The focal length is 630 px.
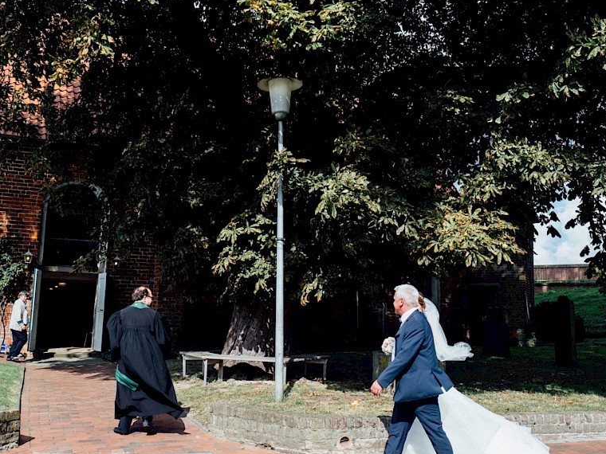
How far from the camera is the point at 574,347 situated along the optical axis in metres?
14.5

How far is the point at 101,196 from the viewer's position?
1151 cm

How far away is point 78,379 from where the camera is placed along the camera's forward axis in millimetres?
11691

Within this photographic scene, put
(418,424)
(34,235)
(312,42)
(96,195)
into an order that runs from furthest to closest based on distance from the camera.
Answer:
(34,235) > (96,195) > (312,42) > (418,424)

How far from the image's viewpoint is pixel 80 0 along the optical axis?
9.44 m

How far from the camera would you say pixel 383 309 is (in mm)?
20336

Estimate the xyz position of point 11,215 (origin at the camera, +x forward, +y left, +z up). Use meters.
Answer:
(16.05, 7.50, 0.30)

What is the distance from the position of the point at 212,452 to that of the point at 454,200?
4.83 meters

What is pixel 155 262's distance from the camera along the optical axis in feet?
56.3

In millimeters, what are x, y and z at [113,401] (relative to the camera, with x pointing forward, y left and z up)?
(9358, 2848, -2632)

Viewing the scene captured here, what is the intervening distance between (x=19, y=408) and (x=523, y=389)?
793cm

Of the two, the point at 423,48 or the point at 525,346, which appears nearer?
the point at 423,48

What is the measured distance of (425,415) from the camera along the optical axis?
5.14 meters

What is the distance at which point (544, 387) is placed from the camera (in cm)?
1102

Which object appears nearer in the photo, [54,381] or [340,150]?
[340,150]

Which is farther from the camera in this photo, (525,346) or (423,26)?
(525,346)

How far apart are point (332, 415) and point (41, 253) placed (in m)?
12.0

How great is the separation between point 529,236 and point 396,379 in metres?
7.04

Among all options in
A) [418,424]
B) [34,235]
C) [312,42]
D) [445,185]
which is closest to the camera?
[418,424]

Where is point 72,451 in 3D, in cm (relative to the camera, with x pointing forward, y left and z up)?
(634, 236, -229)

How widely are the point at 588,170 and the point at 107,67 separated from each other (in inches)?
316

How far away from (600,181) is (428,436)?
4845 millimetres

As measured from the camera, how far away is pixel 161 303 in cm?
1694
